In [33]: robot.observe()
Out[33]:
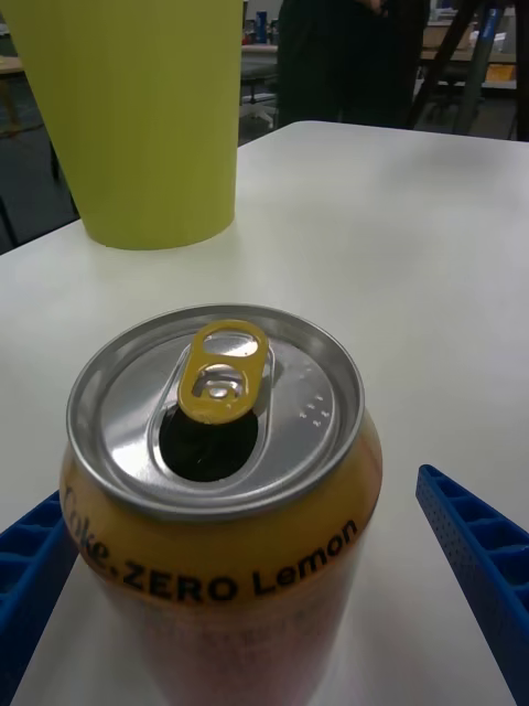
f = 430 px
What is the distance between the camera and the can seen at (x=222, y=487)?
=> 69 millimeters
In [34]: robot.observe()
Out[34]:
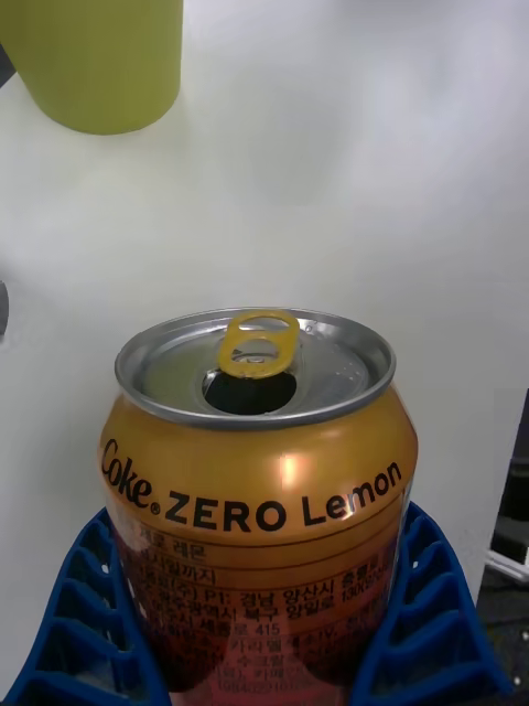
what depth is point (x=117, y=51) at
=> 362 millimeters
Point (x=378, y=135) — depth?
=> 484 millimeters
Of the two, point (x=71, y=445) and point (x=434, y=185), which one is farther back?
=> Point (x=434, y=185)
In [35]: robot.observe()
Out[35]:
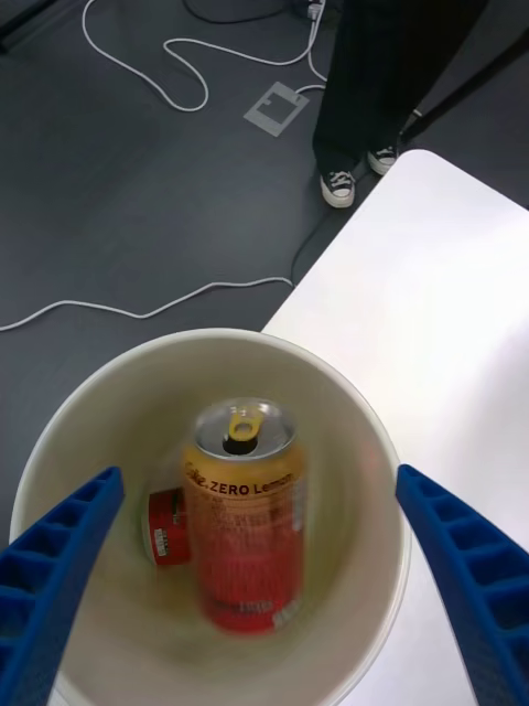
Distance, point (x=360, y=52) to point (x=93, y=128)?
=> 981 millimeters
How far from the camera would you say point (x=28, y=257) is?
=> 1334 millimeters
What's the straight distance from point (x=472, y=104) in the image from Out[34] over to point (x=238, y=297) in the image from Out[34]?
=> 387 millimeters
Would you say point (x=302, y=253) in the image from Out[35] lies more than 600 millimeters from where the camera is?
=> Yes
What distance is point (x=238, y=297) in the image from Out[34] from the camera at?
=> 404 millimeters
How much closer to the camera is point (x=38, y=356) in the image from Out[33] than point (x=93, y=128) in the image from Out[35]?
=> 1210 millimeters
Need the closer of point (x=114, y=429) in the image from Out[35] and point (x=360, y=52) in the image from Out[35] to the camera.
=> Point (x=114, y=429) in the image from Out[35]
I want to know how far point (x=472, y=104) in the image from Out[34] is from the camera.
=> 516 millimeters
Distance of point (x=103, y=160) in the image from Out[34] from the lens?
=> 432 millimeters
